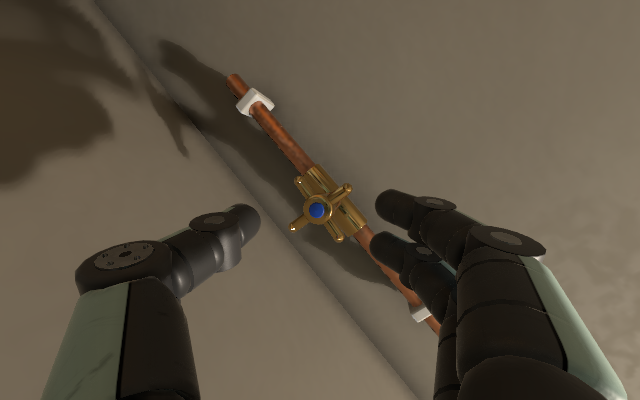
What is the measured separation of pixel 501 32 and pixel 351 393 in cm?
41.3

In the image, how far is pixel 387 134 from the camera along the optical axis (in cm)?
29.3

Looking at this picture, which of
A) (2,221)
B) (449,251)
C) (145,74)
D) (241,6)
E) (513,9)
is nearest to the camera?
(449,251)

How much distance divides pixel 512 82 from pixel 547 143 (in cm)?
7.7

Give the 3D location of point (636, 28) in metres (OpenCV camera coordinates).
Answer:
(0.311, -0.168, 0.227)

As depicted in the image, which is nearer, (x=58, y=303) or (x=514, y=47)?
(x=58, y=303)

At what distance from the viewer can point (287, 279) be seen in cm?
27.6

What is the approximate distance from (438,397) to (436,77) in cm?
30.6

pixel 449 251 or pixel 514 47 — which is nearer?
pixel 449 251

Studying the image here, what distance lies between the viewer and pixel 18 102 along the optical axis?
170 mm

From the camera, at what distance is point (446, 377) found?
0.071 m

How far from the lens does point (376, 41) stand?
28.4cm

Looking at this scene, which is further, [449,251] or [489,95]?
[489,95]

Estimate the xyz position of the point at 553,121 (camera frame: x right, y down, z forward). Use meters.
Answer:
(0.253, -0.085, 0.251)

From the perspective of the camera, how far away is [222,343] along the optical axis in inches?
6.53

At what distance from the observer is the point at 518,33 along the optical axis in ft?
0.819

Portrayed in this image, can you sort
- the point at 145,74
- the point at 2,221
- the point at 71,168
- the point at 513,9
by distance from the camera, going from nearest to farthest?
1. the point at 2,221
2. the point at 71,168
3. the point at 513,9
4. the point at 145,74

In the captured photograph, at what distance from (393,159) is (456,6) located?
0.180 m

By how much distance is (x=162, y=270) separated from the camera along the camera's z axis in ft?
0.273

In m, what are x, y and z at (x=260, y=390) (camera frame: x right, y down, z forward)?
(-0.042, 0.135, 0.164)

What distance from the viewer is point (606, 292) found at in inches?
10.07

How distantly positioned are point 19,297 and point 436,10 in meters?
0.412

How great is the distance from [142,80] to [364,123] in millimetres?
320
